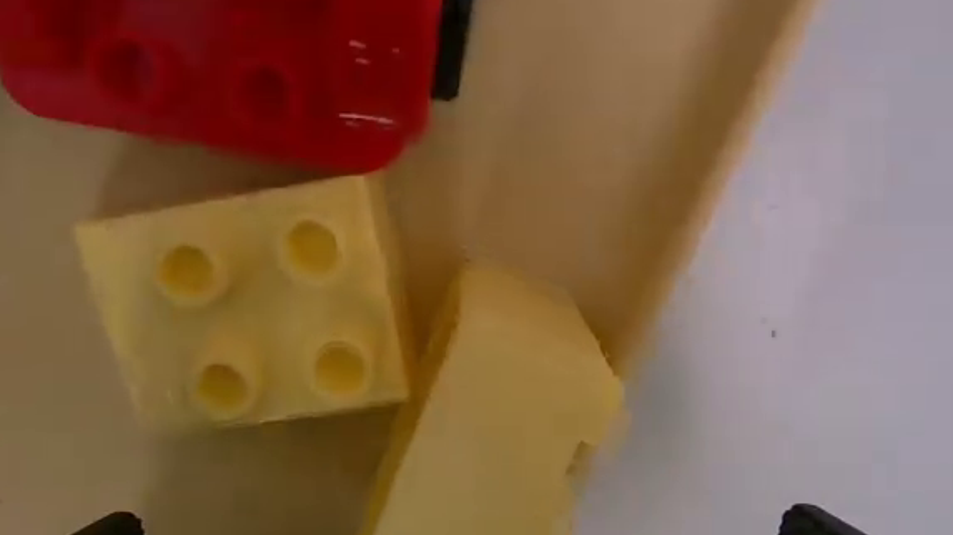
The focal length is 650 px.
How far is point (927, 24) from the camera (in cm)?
9.6
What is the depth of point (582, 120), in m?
0.098
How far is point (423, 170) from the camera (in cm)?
10.1
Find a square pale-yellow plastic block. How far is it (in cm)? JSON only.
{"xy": [251, 308], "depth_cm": 8.8}
